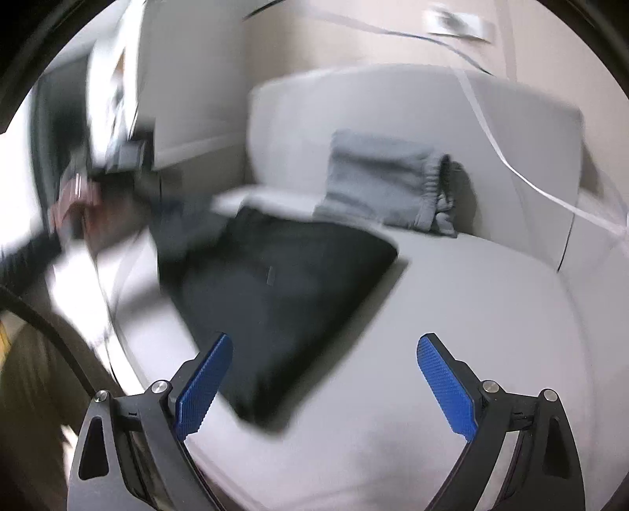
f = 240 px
Can you tell how much farther the camera is from the point at (x=486, y=151) than from the point at (x=260, y=270) in meters?
Answer: approx. 0.072m
Can you tell how much farther the camera is from the point at (x=159, y=306) than from the point at (x=227, y=394) in meters?
Answer: approx. 0.095m
Can you tell how much farther the camera is from the point at (x=459, y=287) than from the point at (x=307, y=320) in meters?
Answer: approx. 0.075m
the camera and the point at (x=236, y=377) more than 0.26m apart? Reply YES or NO.
Answer: NO
How far apart, point to point, are the point at (x=459, y=287) and the point at (x=260, y=270) in meters?
Answer: approx. 0.291m
How far apart are the point at (x=227, y=394) and the point at (x=236, y=377) in real space, point to point in meters?
Answer: approx. 0.020m
